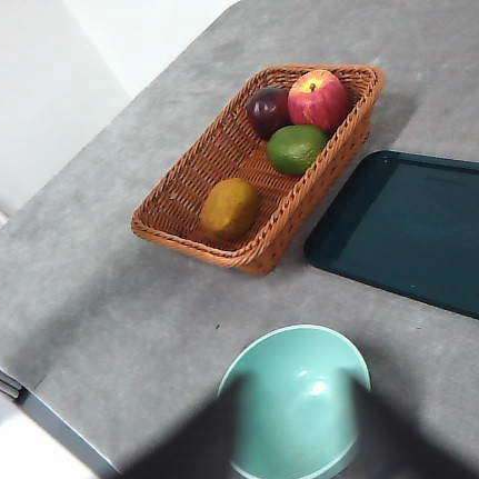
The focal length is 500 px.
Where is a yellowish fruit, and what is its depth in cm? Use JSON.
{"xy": [230, 207], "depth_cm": 53.1}
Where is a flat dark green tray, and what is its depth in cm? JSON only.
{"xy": [473, 238], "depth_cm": 44.7}
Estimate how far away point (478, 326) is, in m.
0.400
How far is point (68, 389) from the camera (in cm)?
51.7
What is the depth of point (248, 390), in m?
0.394
